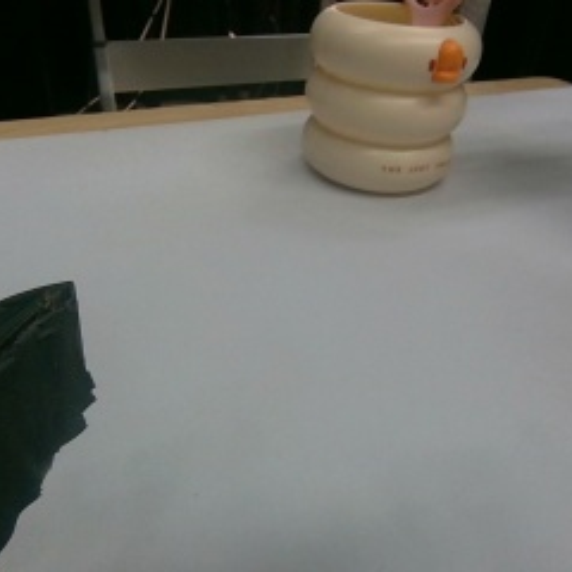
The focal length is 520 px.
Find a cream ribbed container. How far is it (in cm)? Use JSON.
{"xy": [394, 65], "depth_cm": 28.2}
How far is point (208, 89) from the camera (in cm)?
182.8
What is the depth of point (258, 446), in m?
0.177
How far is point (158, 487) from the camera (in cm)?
16.3
